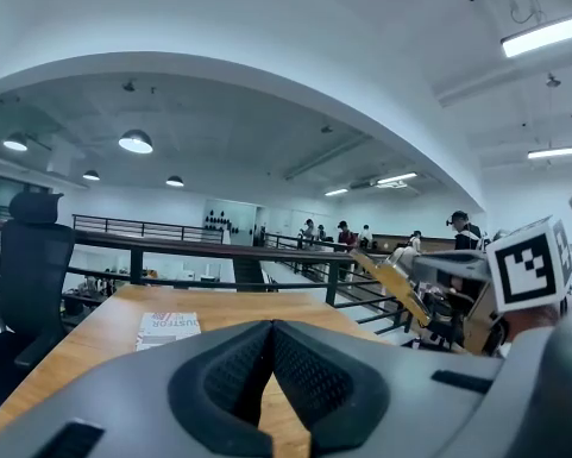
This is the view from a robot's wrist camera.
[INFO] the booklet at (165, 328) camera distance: 41.4 cm
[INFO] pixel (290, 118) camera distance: 383.5 cm
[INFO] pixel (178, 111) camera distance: 332.0 cm
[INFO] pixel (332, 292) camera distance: 138.5 cm
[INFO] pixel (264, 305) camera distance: 84.1 cm
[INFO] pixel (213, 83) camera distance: 266.6 cm
